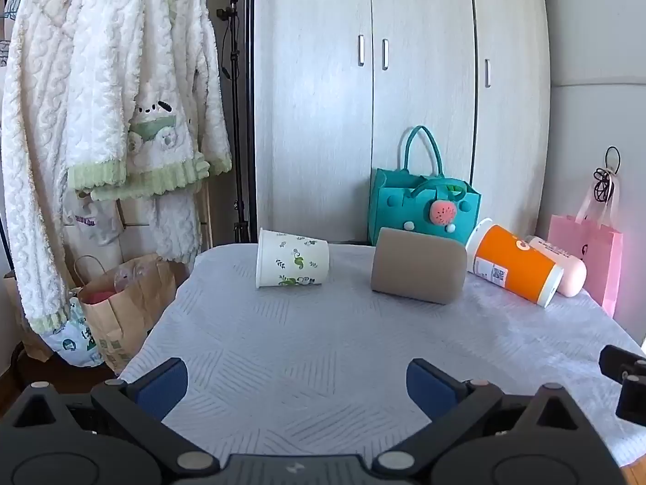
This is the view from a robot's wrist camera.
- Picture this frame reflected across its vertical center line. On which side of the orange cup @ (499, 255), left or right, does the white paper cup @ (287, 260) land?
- right
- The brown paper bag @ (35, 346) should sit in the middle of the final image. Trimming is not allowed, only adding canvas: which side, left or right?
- left
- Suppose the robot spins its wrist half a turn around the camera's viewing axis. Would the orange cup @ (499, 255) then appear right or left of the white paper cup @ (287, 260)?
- left
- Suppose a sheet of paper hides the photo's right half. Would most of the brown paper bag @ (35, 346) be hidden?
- no
